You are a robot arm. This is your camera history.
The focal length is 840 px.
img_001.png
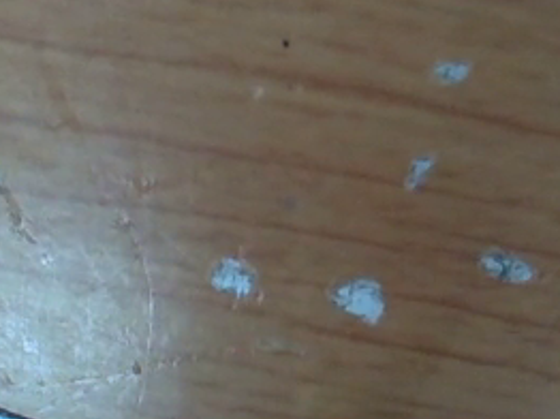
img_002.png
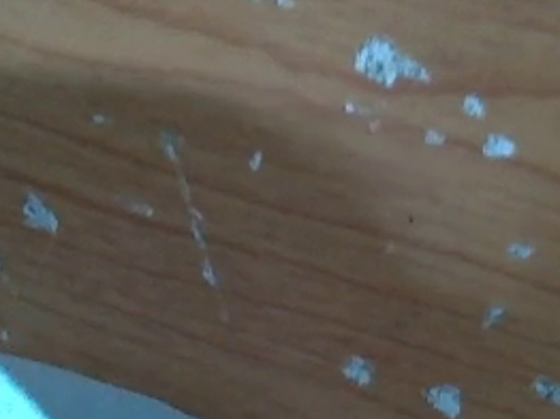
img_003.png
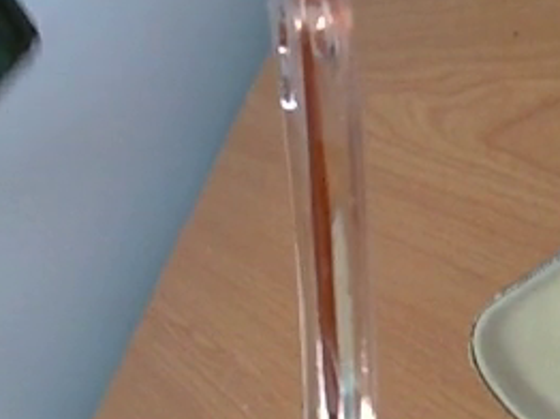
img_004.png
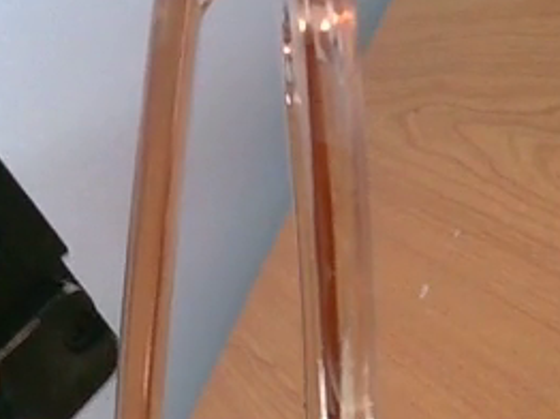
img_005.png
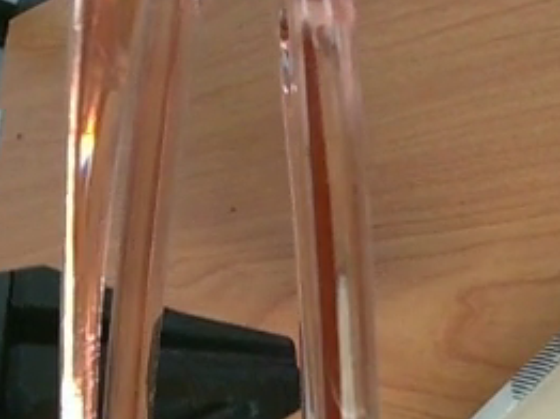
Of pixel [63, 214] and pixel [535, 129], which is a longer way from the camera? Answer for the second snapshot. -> pixel [63, 214]
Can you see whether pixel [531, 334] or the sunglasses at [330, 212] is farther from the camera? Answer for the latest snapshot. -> pixel [531, 334]
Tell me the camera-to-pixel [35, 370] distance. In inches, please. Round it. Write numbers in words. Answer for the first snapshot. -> three inches
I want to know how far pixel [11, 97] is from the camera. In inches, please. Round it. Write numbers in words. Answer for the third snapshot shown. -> twenty-seven inches
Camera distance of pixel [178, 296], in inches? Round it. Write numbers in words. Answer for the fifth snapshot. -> fifteen inches
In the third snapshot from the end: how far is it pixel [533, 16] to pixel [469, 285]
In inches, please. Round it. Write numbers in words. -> five inches
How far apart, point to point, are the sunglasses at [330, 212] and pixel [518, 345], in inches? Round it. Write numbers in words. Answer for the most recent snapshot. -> seven inches
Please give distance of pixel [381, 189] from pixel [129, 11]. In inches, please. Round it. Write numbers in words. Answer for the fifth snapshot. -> nine inches
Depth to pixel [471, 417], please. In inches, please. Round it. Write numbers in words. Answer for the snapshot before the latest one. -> fourteen inches
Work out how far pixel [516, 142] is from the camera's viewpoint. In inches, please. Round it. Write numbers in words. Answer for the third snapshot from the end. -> fifteen inches
